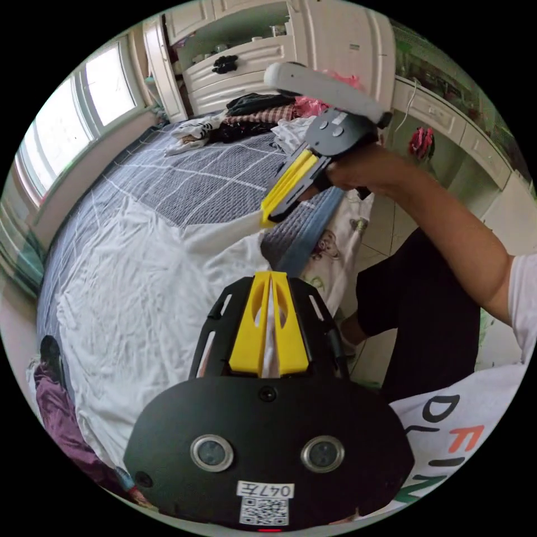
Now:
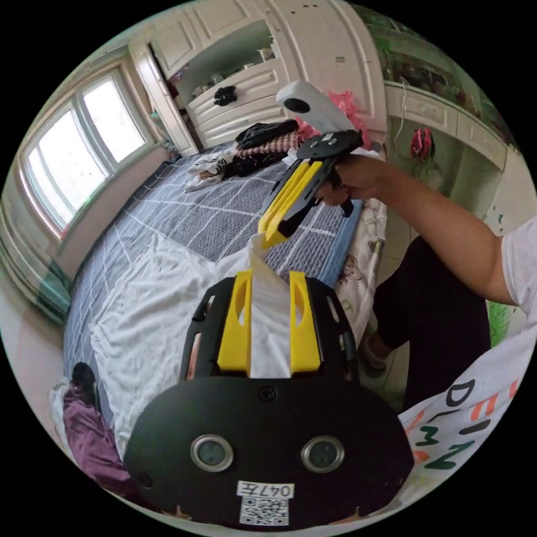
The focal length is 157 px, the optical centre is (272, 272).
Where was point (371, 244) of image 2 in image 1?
[352, 222]
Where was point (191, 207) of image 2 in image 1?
[167, 170]
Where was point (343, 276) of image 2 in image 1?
[317, 250]
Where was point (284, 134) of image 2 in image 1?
[278, 106]
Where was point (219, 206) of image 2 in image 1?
[196, 169]
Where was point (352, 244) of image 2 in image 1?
[331, 219]
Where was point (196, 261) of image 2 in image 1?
[161, 224]
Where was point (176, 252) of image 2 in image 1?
[143, 215]
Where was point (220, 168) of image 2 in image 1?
[204, 133]
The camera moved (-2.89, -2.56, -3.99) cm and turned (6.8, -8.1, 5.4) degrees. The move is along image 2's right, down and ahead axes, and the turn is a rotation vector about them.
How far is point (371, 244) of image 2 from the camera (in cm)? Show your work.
Match in image 1: (352, 222)
Lens distortion: too large to triangulate
Depth by eye ≈ 35.4 cm
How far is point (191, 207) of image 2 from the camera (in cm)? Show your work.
Match in image 1: (167, 170)
Lens distortion: too large to triangulate
Depth by eye ≈ 67.6 cm
